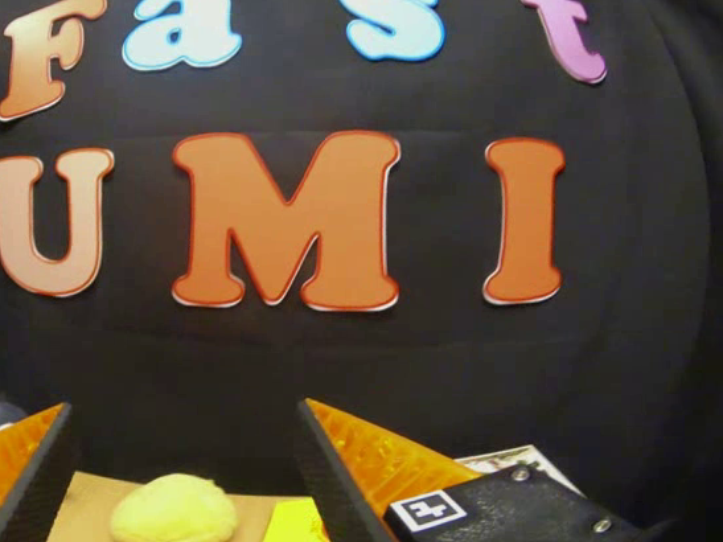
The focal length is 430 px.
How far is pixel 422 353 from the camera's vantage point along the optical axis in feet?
2.347

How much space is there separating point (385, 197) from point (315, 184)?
0.376 feet

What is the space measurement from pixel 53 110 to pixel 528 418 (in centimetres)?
115.5

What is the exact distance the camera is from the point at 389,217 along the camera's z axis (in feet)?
2.269

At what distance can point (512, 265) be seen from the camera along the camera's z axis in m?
0.722

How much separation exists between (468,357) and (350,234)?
1.032ft

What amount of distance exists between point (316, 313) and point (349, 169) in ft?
0.872

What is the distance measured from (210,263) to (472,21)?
70.9 centimetres

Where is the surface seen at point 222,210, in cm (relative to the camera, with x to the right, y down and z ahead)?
(-22.1, -11.1, 66.5)

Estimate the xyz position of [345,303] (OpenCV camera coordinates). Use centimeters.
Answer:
(-2.4, 5.9, 69.6)

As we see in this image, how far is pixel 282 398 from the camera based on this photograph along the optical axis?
704 mm

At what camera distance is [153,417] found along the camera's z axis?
0.696 metres

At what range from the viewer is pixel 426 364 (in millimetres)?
718

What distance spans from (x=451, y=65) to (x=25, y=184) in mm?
856

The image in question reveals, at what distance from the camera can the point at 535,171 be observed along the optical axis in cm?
71.6

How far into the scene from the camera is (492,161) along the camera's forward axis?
0.703 m

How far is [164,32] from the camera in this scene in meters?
0.636

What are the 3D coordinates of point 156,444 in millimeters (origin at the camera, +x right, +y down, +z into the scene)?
(-352, 393, 701)
